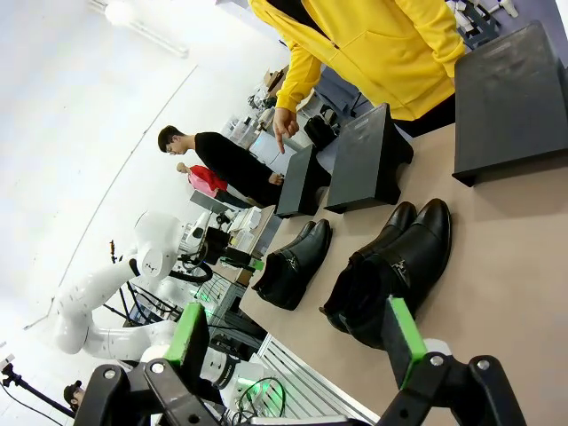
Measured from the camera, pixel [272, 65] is 4.55 m away.
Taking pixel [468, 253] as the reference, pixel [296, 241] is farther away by 0.46 m.
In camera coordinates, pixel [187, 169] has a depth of 4.65 m.
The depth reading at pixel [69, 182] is 4.00 m.
